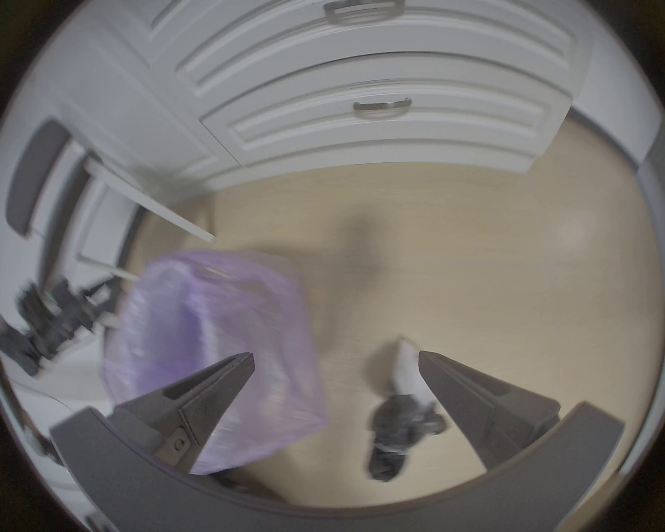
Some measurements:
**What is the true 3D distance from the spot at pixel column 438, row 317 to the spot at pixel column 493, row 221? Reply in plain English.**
Going straight from the spot at pixel column 438, row 317 to the spot at pixel column 493, row 221 covers 24.8 centimetres.

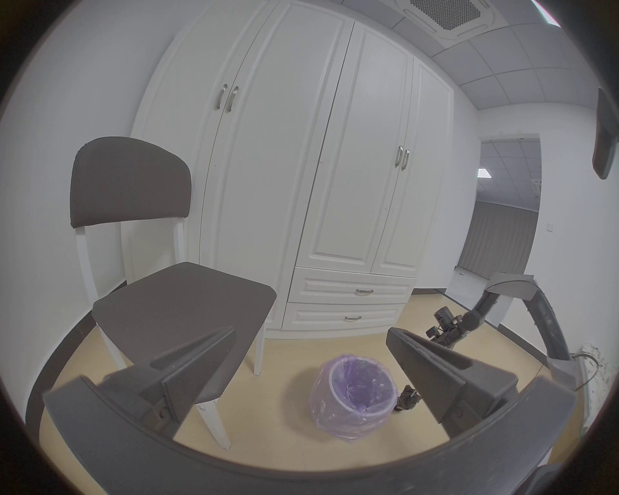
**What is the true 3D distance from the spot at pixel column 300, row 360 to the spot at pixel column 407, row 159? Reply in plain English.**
Going straight from the spot at pixel column 300, row 360 to the spot at pixel column 407, row 159 covers 111.3 centimetres.

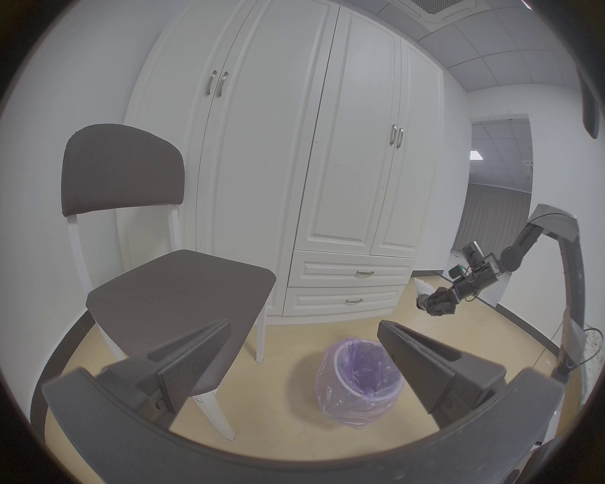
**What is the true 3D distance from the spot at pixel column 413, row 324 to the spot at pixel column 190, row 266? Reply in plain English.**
Going straight from the spot at pixel column 413, row 324 to the spot at pixel column 190, row 266 covers 132.2 centimetres.

